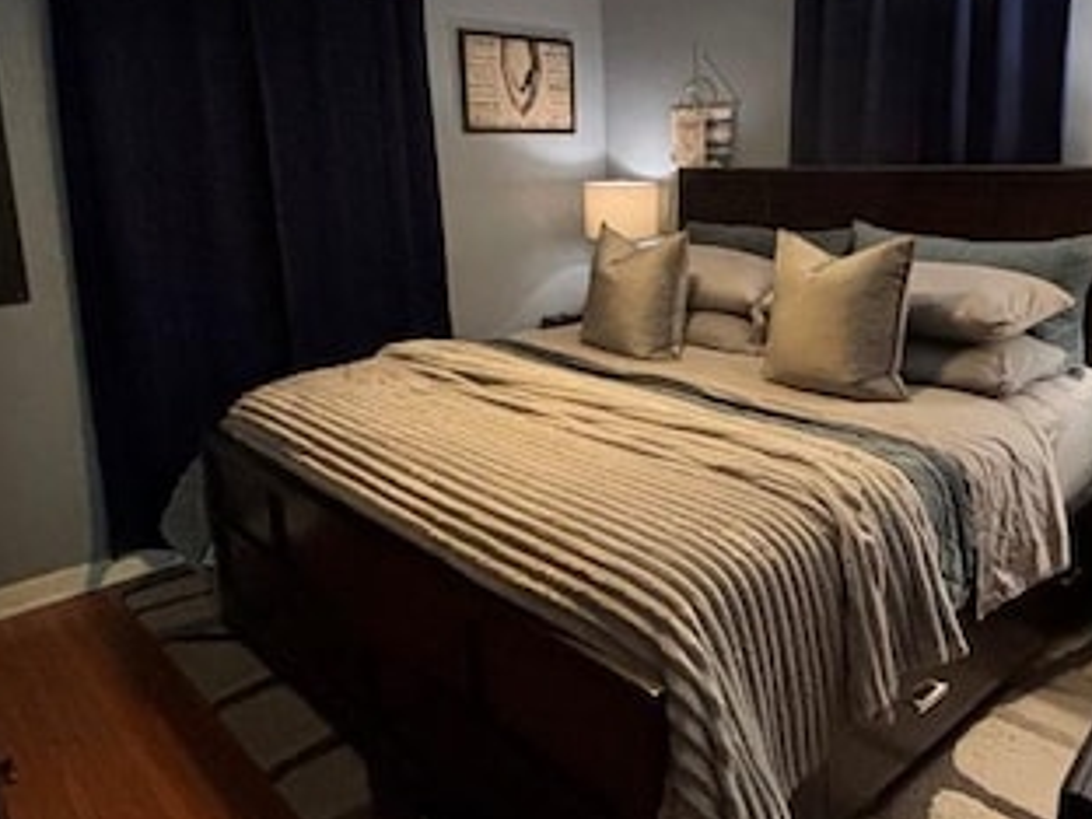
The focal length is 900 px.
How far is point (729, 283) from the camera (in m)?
3.11
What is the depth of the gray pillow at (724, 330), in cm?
302.7
